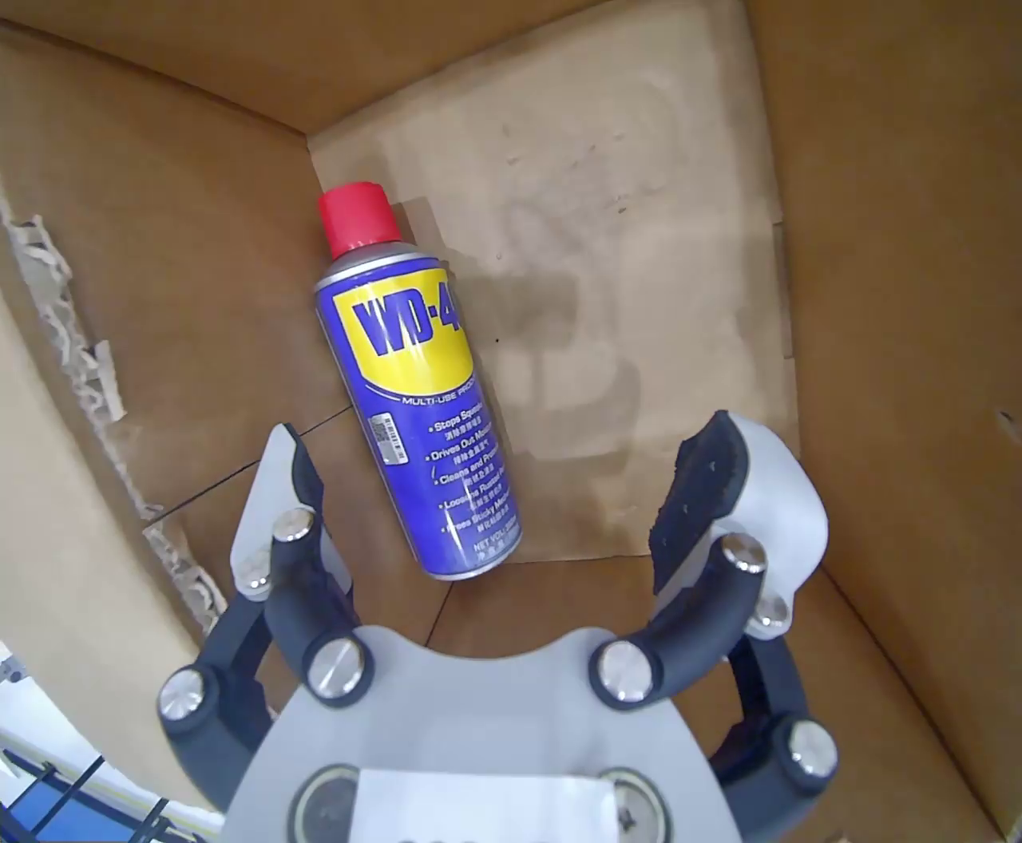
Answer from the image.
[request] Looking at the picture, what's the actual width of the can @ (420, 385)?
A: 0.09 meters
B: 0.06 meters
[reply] B: 0.06 meters
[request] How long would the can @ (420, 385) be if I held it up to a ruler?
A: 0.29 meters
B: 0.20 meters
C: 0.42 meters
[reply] B: 0.20 meters
